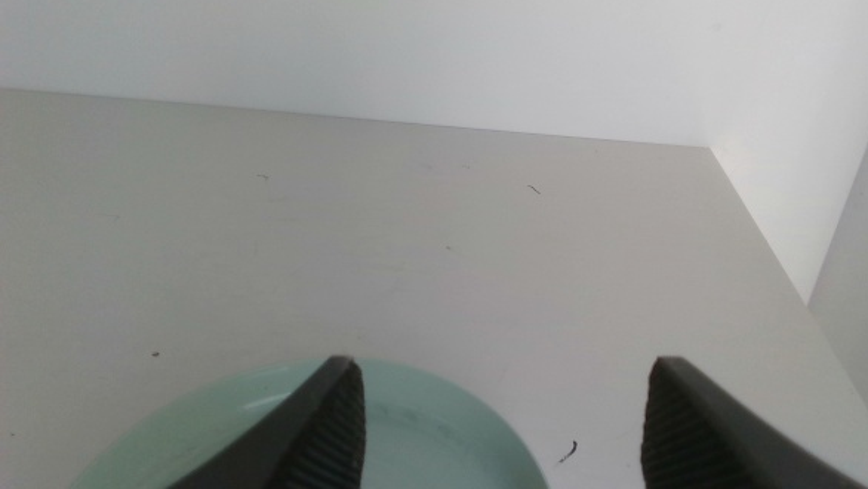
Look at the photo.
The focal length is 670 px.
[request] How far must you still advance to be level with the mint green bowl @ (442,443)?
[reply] 15.3 centimetres
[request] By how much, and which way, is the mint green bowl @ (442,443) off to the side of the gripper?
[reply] 2.2 centimetres left
